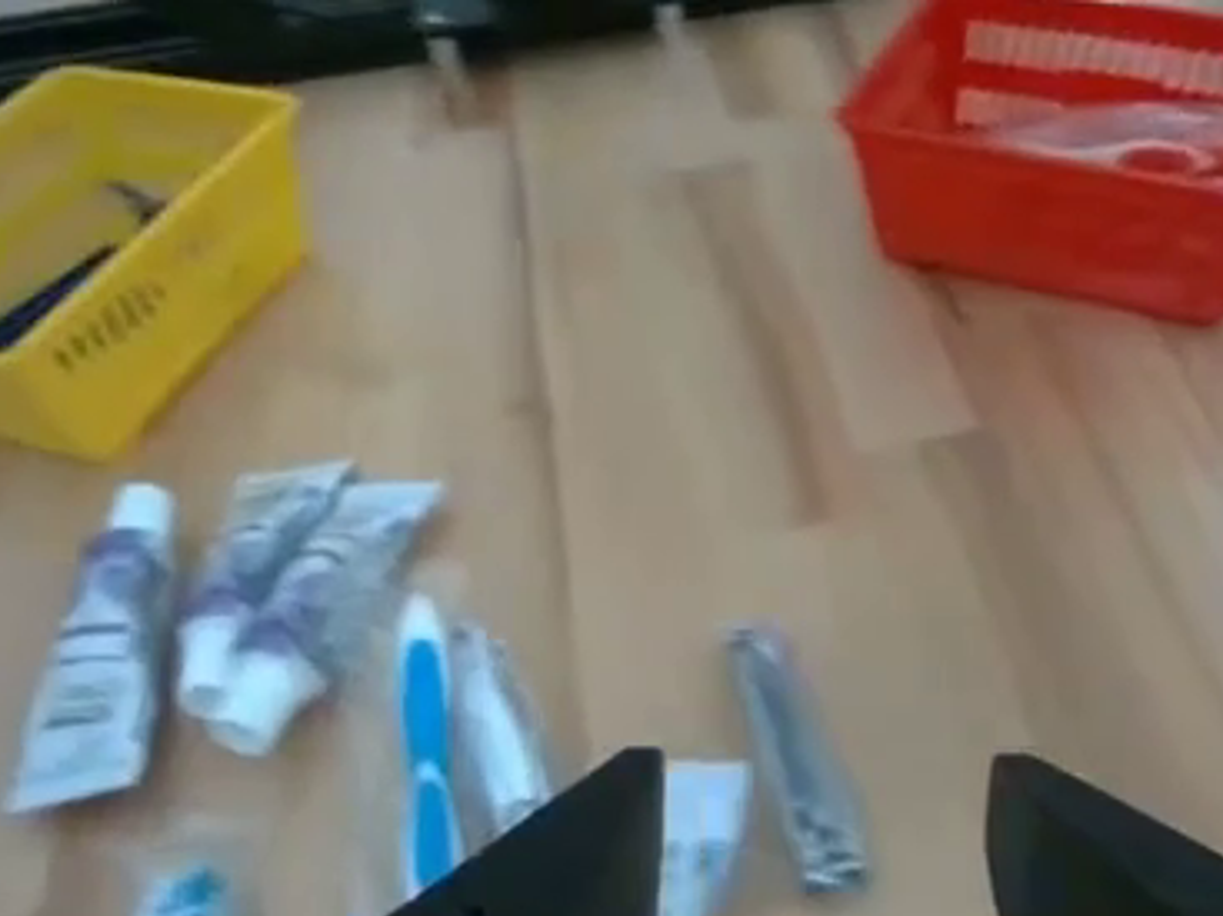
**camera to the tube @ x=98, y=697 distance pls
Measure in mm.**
Approximately 280 millimetres.

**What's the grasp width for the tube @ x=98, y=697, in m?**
Probably around 0.027 metres.

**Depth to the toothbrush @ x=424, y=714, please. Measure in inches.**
It's roughly 10.7 inches from the lens.

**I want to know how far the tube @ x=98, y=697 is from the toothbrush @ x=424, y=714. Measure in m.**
~0.089 metres

